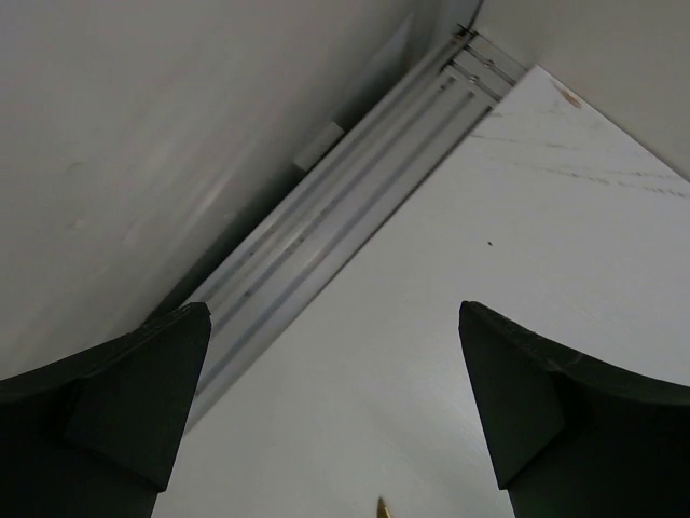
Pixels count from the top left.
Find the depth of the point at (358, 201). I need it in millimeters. Approx. 477 mm.
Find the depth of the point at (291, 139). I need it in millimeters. Approx. 497 mm.
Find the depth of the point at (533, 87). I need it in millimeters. Approx. 494 mm.
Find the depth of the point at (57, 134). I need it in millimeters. Approx. 216 mm.
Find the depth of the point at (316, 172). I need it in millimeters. Approx. 505 mm.
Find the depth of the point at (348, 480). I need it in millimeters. Approx. 400 mm.
